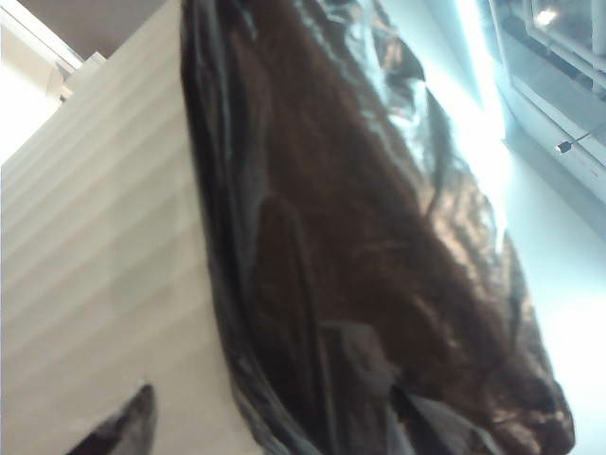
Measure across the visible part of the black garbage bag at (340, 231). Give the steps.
Actual size ≈ 6.6 cm
Opposite edges: (207, 250), (491, 210)
Size in the image = sqrt((491 - 207)^2 + (250 - 210)^2) = 287 px
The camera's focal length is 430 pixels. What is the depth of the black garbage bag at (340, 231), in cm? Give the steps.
Distance from the camera = focal length * actual size / size in the image = 430 * 6.6 / 287 = 9.9 cm
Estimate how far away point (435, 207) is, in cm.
8.9
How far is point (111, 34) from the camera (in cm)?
51.4
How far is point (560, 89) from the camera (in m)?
4.541
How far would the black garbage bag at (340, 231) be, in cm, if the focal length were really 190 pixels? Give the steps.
Distance from the camera = focal length * actual size / size in the image = 190 * 6.6 / 287 = 4.4 cm
